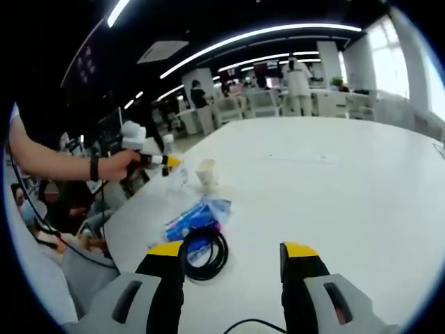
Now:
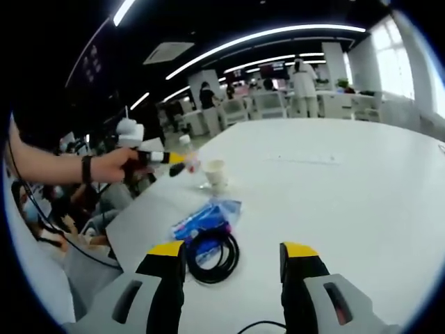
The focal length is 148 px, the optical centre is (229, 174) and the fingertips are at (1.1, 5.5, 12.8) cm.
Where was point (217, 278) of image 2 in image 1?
[207, 276]
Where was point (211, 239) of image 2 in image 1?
[201, 237]
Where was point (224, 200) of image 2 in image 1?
[214, 199]
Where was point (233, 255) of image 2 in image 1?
[222, 253]
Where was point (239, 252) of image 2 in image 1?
[228, 250]
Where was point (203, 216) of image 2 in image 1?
[194, 214]
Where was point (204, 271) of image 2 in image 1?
[195, 269]
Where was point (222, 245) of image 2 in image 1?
[212, 243]
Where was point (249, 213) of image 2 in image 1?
[240, 212]
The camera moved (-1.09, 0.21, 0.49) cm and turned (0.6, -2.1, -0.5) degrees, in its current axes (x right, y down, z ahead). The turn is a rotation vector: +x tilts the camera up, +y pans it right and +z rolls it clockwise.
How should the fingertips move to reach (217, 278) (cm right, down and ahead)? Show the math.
Match in image 1: (207, 276)
Lens distortion: too large to triangulate
Depth by eye ≈ 20.9 cm
Right of the camera ≈ -2.1 cm
Down from the camera ≈ 18.0 cm
Offset = (right, down, depth) - fingertips = (-2.1, 18.0, 20.9) - (1.1, 5.5, 12.8) = (-3.2, 12.5, 8.1) cm
Between the fingers? no
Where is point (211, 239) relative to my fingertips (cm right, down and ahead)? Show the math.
Match in image 1: (201, 237)
Lens distortion: small
Corrected for the turn = (201, 237) rotated by (-0.6, 2.1, 0.5) degrees = (206, 238)
Disparity in x = 206 - 211 = -5 px, too small to triangulate
Depth by eye ≈ 28.0 cm
Right of the camera ≈ -3.7 cm
Down from the camera ≈ 13.2 cm
Offset = (right, down, depth) - fingertips = (-3.7, 13.2, 28.0) - (1.1, 5.5, 12.8) = (-4.8, 7.7, 15.2) cm
Between the fingers? no
